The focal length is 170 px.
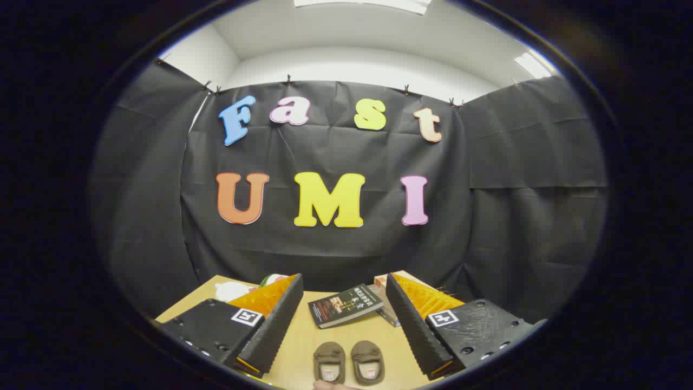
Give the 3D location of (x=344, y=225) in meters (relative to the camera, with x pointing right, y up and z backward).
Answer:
(-0.038, -0.161, -0.887)

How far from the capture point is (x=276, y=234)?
2.732 feet

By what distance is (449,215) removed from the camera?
967 mm

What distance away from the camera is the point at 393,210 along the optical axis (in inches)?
36.51

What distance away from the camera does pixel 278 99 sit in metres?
0.886

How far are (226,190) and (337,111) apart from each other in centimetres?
84.8

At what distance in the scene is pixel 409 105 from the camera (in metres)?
1.028

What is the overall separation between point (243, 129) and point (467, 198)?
5.038 feet

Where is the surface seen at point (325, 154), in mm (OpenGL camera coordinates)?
(-139, 269, -907)

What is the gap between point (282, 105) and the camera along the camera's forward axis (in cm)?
89.5

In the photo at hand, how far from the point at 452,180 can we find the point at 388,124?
22.74 inches

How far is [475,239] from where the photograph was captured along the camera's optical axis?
898 mm

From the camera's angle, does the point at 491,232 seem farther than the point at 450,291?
No

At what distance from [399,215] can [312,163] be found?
1.868 feet

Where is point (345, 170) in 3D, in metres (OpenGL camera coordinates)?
(-0.034, 0.166, -0.916)

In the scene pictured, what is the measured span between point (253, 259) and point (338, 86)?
1.343m

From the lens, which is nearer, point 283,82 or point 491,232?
point 491,232

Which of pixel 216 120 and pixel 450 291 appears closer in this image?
pixel 216 120

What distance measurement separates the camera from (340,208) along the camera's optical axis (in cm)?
89.4

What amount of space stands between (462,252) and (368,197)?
31.09 inches

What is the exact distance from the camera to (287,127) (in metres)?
0.886
